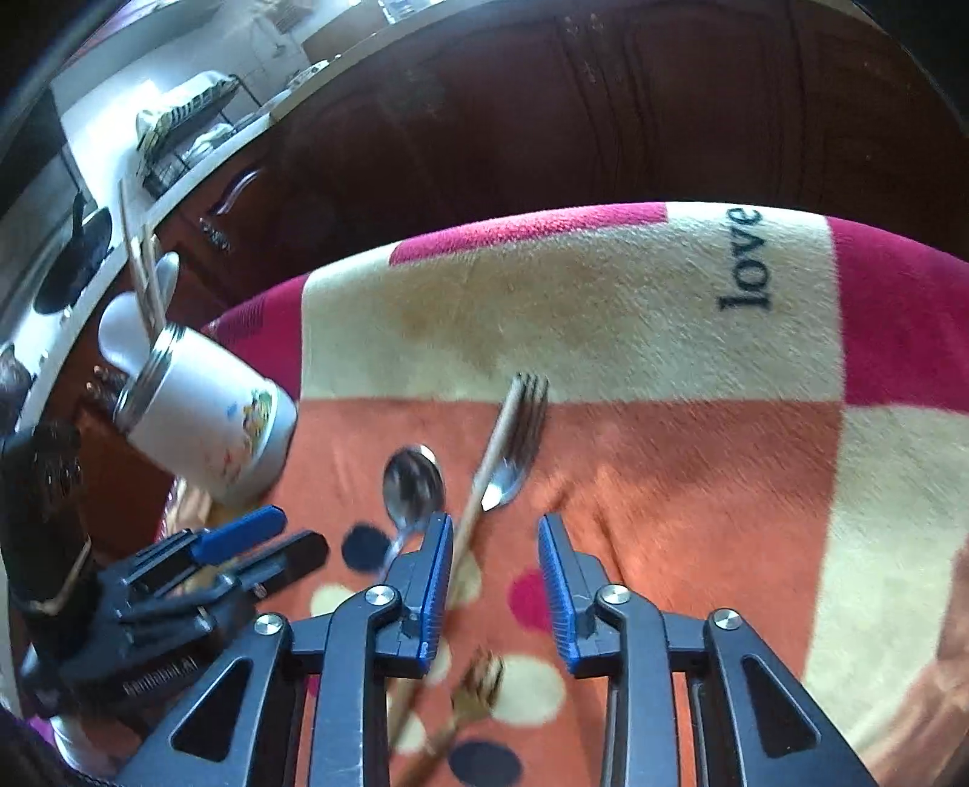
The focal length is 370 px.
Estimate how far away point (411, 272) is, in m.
0.20
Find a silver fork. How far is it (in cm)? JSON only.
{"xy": [516, 463], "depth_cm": 17.2}
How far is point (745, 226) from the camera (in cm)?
12.0
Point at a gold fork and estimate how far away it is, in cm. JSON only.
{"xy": [472, 698], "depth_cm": 12.9}
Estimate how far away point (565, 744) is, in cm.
10.6
